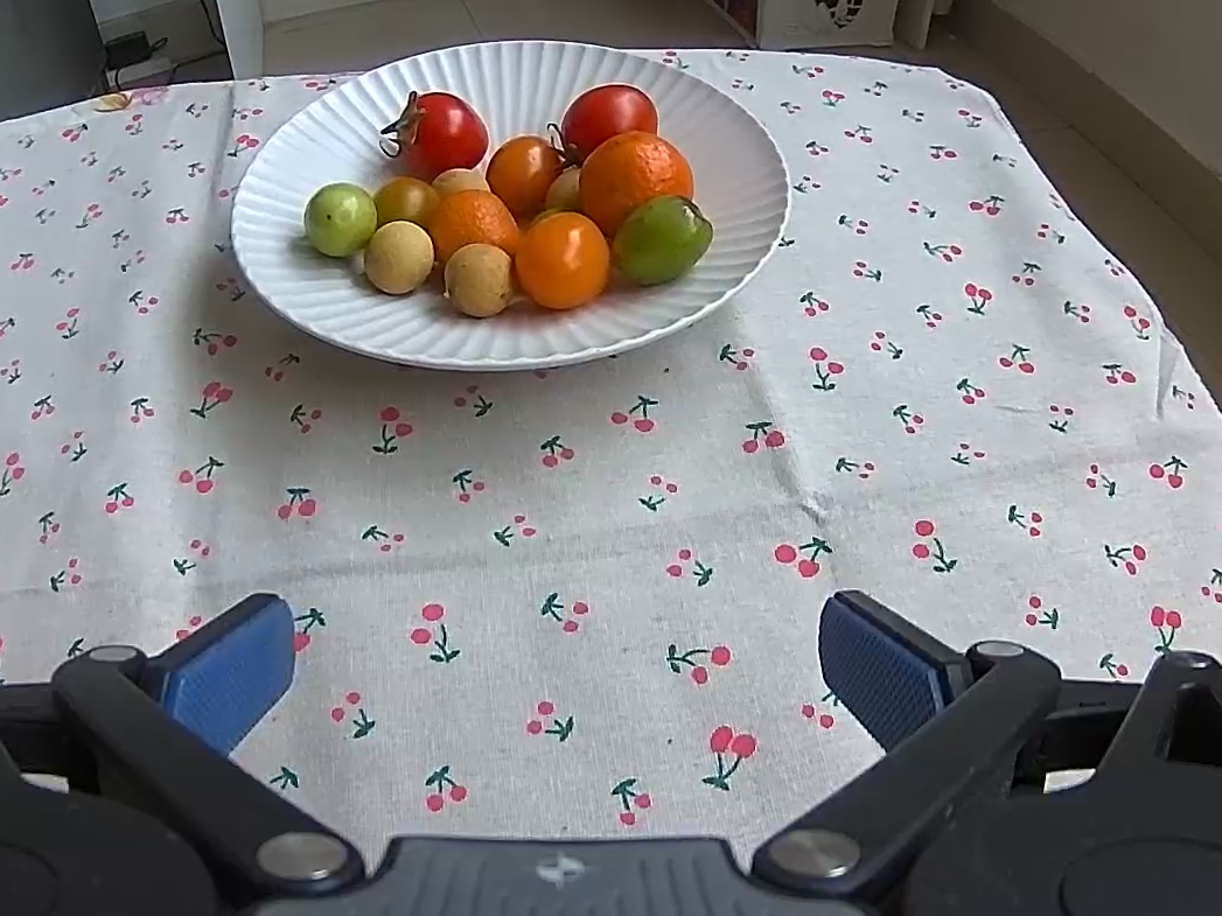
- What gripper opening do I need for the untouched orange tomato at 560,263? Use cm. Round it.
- 3 centimeters
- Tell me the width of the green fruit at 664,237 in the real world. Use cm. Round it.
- 3 centimeters
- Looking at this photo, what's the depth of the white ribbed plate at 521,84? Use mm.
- 384 millimeters
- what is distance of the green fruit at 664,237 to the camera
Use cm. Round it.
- 28 centimeters
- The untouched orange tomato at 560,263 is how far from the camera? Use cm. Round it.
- 28 centimeters
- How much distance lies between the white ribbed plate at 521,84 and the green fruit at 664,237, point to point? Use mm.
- 146 millimeters
